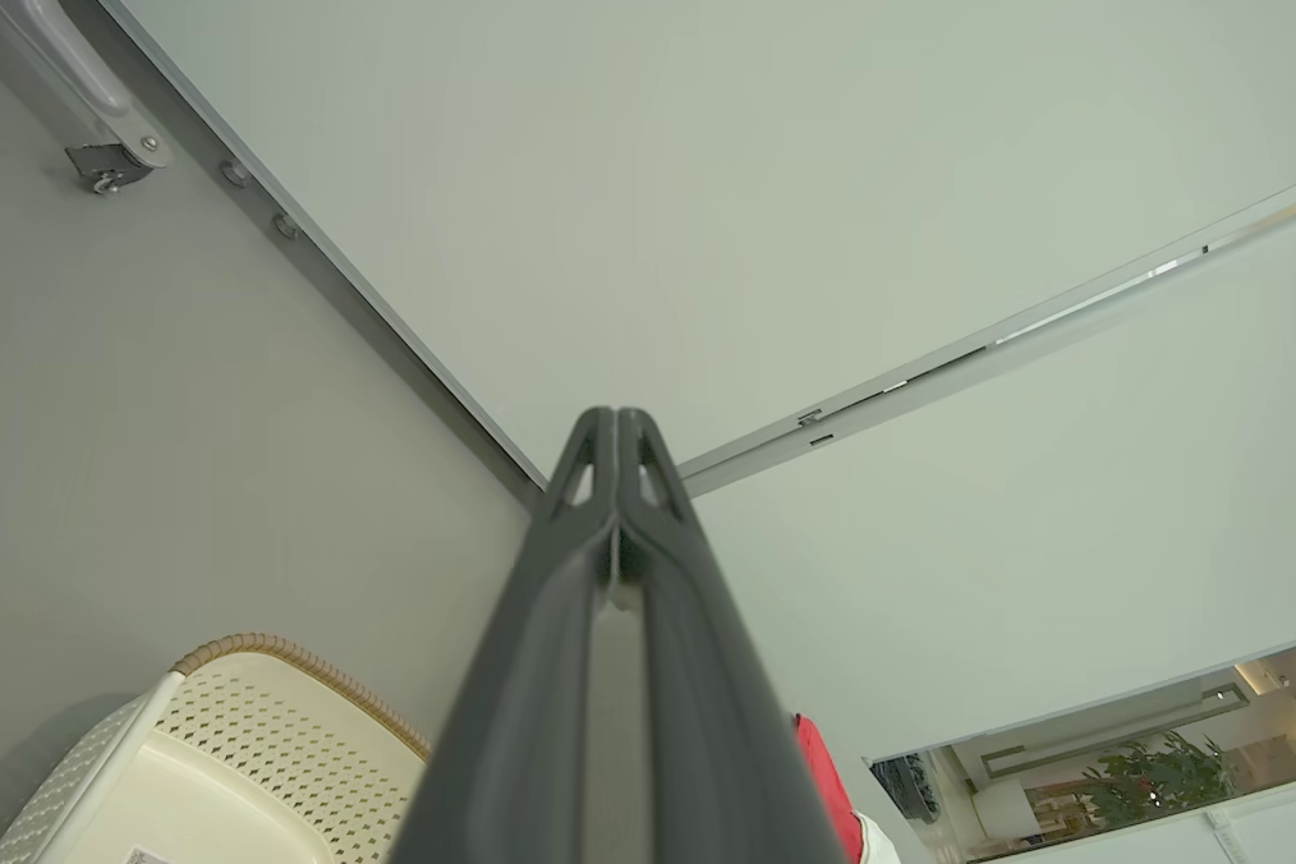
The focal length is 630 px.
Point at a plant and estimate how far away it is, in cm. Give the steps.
Position in the image: (1152, 771)
Opposite edges: (1088, 797), (1221, 758)
Span in pixels = sqrt((1221 - 1088)^2 + (797 - 758)^2) = 139 px
Physical span ≈ 76.9 cm
Distance = focal length * physical span / span in pixels = 630 * 76.9 / 139 = 348.5 cm
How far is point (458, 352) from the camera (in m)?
0.873
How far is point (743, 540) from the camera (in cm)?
105.7
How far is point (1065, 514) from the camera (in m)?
0.991
